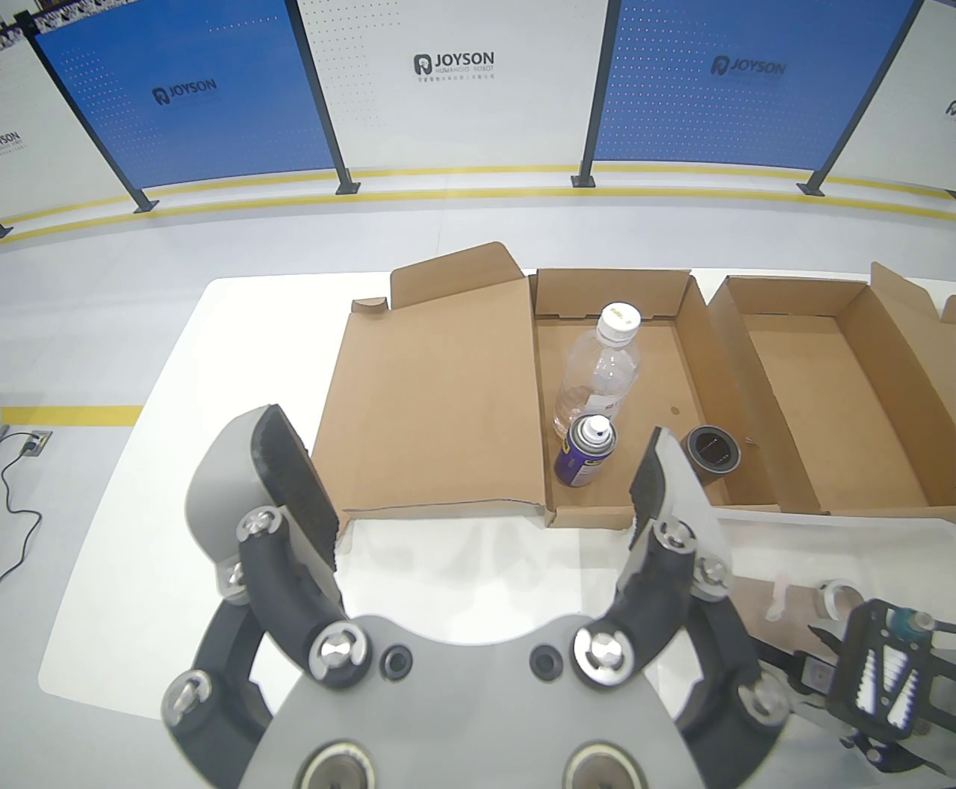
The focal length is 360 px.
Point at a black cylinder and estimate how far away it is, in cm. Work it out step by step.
Location: (712, 447)
Edges: (700, 425), (724, 475)
Span in pixels = √((724 - 700)² + (475 - 425)²) = 55 px
Actual span ≈ 5.1 cm
Depth = focal length × actual span / span in pixels = 360 × 5.1 / 55 = 33.4 cm
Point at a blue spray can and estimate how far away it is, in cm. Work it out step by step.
Location: (586, 447)
Edges: (564, 440), (604, 460)
Span in pixels = √((604 - 564)² + (460 - 440)²) = 45 px
Actual span ≈ 3.9 cm
Depth = focal length × actual span / span in pixels = 360 × 3.9 / 45 = 31.2 cm
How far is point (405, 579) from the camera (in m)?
0.359
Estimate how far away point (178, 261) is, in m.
1.943
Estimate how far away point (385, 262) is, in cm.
184.1
